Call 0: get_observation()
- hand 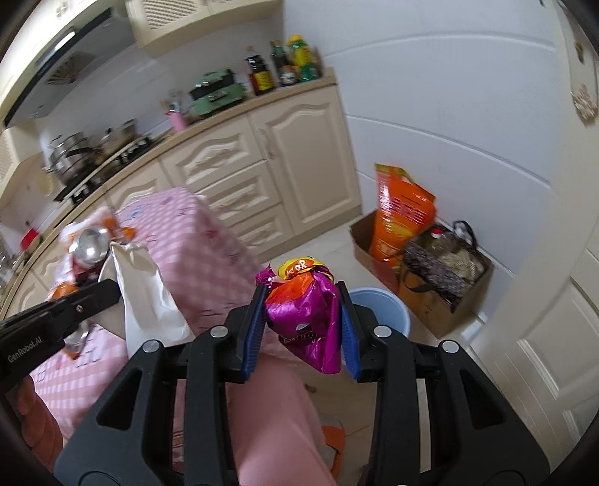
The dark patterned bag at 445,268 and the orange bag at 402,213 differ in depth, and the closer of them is the dark patterned bag.
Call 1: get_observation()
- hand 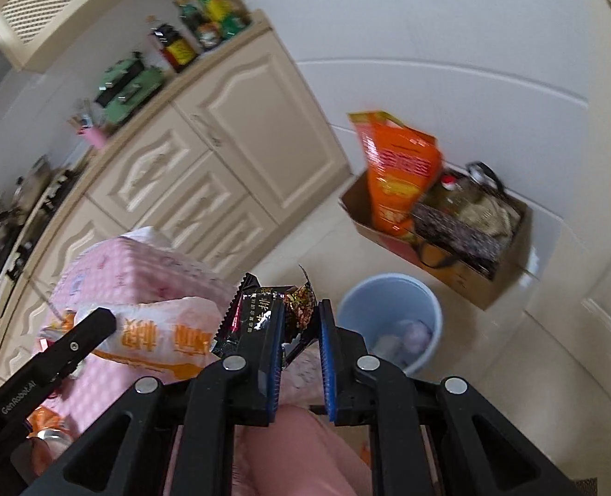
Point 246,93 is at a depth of 841 millimeters.
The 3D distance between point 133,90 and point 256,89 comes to 430 millimeters.
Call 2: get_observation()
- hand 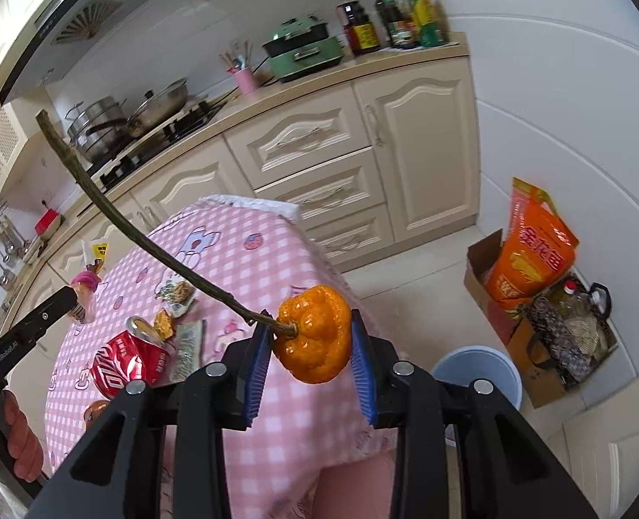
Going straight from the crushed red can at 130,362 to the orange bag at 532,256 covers 916 millimeters.
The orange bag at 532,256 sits 612 millimeters from the camera.
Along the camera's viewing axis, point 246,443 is 165 millimeters out.
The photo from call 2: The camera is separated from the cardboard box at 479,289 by 765 millimeters.
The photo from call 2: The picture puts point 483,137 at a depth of 763 millimeters.
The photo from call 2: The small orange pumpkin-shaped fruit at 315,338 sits 112 millimeters from the camera.
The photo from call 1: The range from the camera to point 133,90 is 717 millimeters.
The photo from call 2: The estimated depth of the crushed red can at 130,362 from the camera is 221 millimeters.
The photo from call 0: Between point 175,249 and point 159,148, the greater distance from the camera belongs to point 159,148.
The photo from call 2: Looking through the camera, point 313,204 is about 920 millimeters away.
